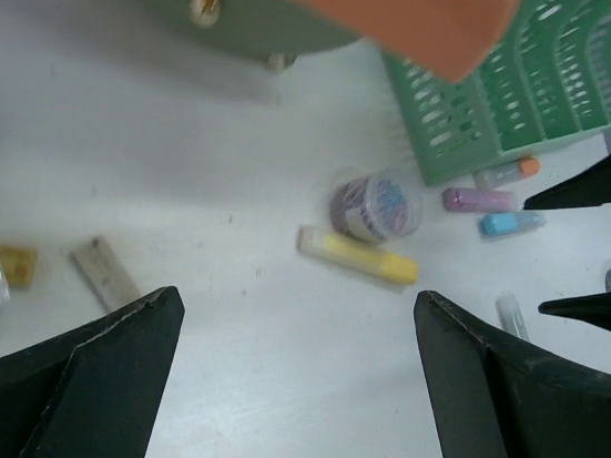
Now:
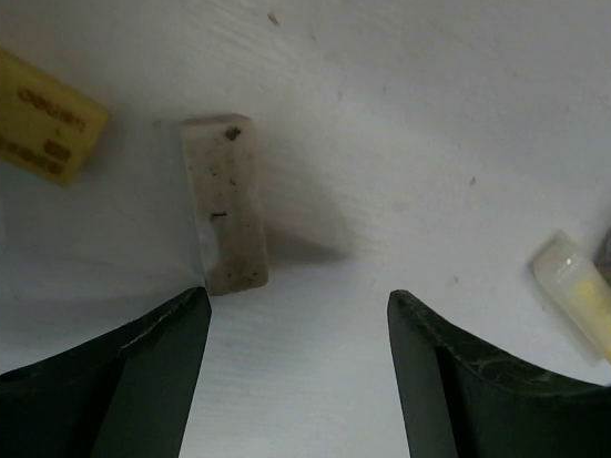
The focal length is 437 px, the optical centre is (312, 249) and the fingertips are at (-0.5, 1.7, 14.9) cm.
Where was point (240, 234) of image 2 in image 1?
[120, 284]
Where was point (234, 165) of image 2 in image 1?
[102, 256]
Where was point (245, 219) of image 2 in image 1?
[119, 276]
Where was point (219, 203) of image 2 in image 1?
[103, 274]
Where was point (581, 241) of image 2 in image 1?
[318, 224]
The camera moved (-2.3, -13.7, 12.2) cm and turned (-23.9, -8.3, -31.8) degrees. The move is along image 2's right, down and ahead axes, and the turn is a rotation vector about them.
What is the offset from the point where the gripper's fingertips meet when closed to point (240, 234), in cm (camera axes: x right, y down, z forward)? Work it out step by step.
Same point in image 1: (120, 284)
Lens distortion: small
Without the rotation = (120, 284) rotated by (23.9, 8.3, 31.8) degrees = (236, 10)
Parallax in y = 10 − 234 = -224 px
Pixels from centre = 10 − 249 = -239 px
Depth = (focal length × move down − pixels from centre × move ahead) ÷ parallax = (437 × (-13.7) − (-239) × 12.2) ÷ (-224) = (-5986.9 − (-2915.8)) ÷ (-224) = -3071.1 ÷ (-224) = 13.7 cm
Right of the camera = (x − centre x) × depth ÷ focal length = (240 − 312) × 13.7 ÷ 437 = -2.3 cm
Down from the camera = (y − centre y) × depth ÷ focal length = (234 − 249) × 13.7 ÷ 437 = -0.5 cm
From the fingertips = (right, down, depth) − fingertips = (-2.3, -0.5, 13.7) − (-0.5, 1.7, 14.9) = (-1.8, -2.2, -1.2) cm
Between the fingers? no
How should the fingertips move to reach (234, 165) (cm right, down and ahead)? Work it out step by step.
Same point in image 1: (102, 256)
Lens distortion: small
Without the rotation = (102, 256) rotated by (23.9, 8.3, 31.8) degrees = (232, -31)
Parallax in y = -31 − 165 = -196 px
Pixels from centre = -31 − 249 = -280 px
Depth = (focal length × move down − pixels from centre × move ahead) ÷ parallax = (437 × (-13.7) − (-280) × 12.2) ÷ (-196) = (-5986.9 − (-3416)) ÷ (-196) = -2570.9 ÷ (-196) = 13.1 cm
Right of the camera = (x − centre x) × depth ÷ focal length = (234 − 312) × 13.1 ÷ 437 = -2.3 cm
Down from the camera = (y − centre y) × depth ÷ focal length = (165 − 249) × 13.1 ÷ 437 = -2.5 cm
From the fingertips = (right, down, depth) − fingertips = (-2.3, -2.5, 13.1) − (-0.5, 1.7, 14.9) = (-1.8, -4.2, -1.8) cm
Between the fingers? no
